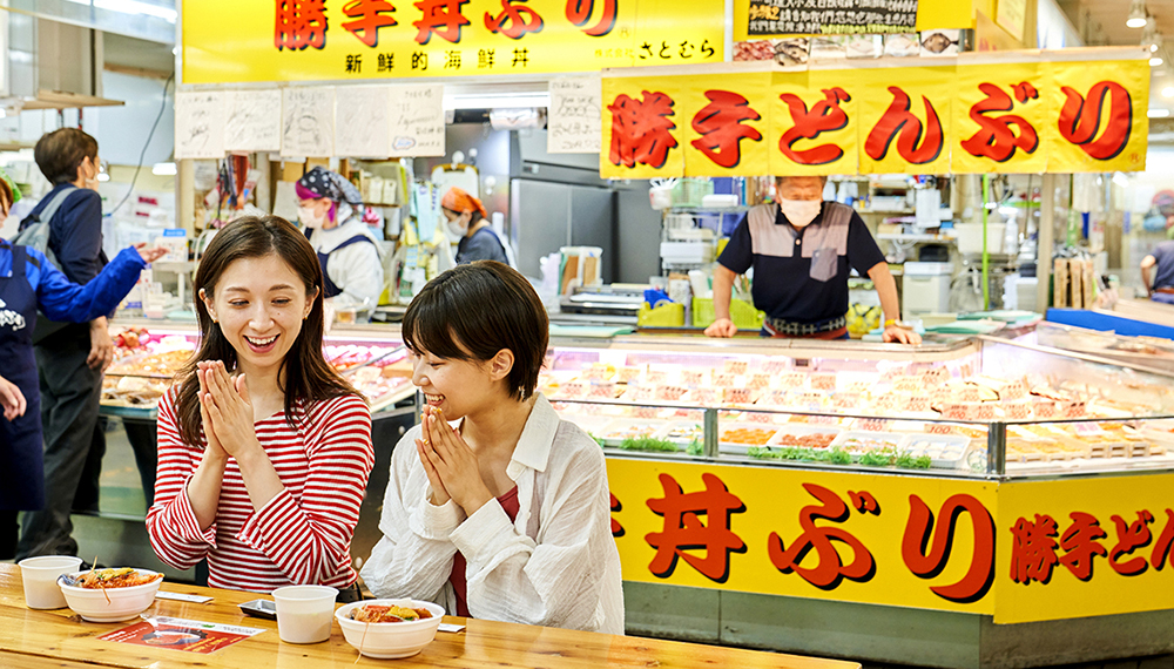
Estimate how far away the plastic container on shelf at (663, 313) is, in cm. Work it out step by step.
Edges: (638, 313), (684, 313)
Actual span ~ 30.1 cm
Apparent span = 684 - 638 = 46 px
Focal length ~ 1080 px
Distance = focal length * actual span / apparent span = 1080 * 30.1 / 46 = 706.7 cm
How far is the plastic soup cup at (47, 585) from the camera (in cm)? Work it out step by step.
Edges: (17, 562), (81, 562)
Actual span ~ 12.3 cm
Apparent span = 81 - 17 = 64 px
Distance = focal length * actual span / apparent span = 1080 * 12.3 / 64 = 207.6 cm
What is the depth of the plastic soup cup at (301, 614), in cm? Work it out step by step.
Edges: (271, 594), (337, 594)
Actual span ~ 11.3 cm
Apparent span = 337 - 271 = 66 px
Distance = focal length * actual span / apparent span = 1080 * 11.3 / 66 = 184.9 cm
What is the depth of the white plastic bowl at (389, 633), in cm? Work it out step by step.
Edges: (335, 615), (444, 615)
Actual span ~ 18.1 cm
Apparent span = 444 - 335 = 109 px
Distance = focal length * actual span / apparent span = 1080 * 18.1 / 109 = 179.3 cm
